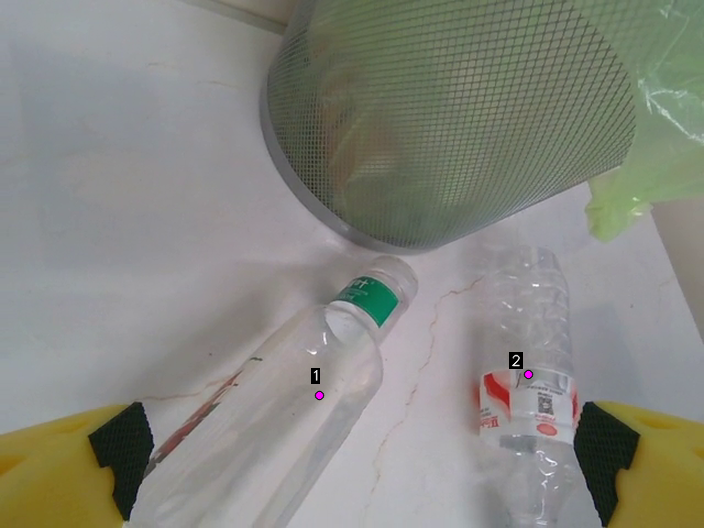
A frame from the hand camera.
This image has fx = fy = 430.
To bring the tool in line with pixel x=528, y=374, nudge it right.
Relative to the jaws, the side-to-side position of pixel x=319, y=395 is 1.8 centimetres to the left.
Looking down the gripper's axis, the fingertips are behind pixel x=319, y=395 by 9.1 centimetres.
